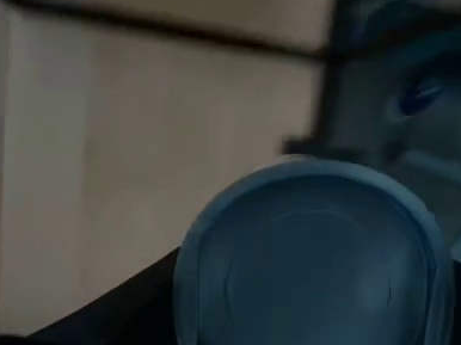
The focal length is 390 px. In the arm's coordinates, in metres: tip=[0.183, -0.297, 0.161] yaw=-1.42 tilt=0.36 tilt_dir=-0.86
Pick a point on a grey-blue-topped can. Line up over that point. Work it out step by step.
Grey-blue-topped can: at (307, 279)
Going straight down, the gripper lands at: (311, 267)
Gap right in the image ≈ -0.007 m
Gap up in the image ≈ 0.004 m
Image right, in the arm's axes = (cos(yaw), sin(yaw)) = (cos(-1.42), sin(-1.42)) = (0.150, -0.989)
Image up, in the arm's axes = (-sin(yaw), cos(yaw)) = (0.989, 0.150)
Move = gap right * image right + gap up * image up = -0.007 * (0.150, -0.989) + 0.004 * (0.989, 0.150) = (0.003, 0.008) m
Goal = tip + move = (0.183, -0.297) + (0.003, 0.008) = (0.186, -0.289) m
Distance to move = sqrt(0.003^2 + 0.008^2) = 0.009 m
Lined up before moving (within 0.02 m)? 0.009 < 0.02, so yes
